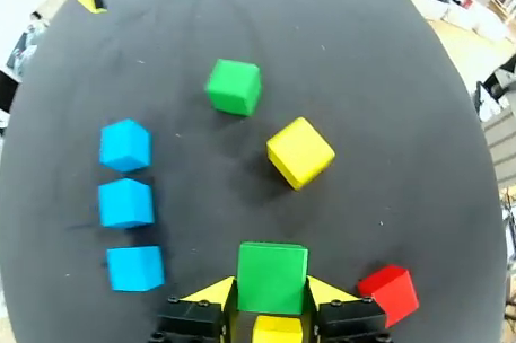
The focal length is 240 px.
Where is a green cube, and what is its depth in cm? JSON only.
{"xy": [272, 273], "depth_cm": 10.2}
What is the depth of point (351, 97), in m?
0.182
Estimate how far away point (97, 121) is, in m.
0.189
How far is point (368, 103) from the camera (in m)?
0.181
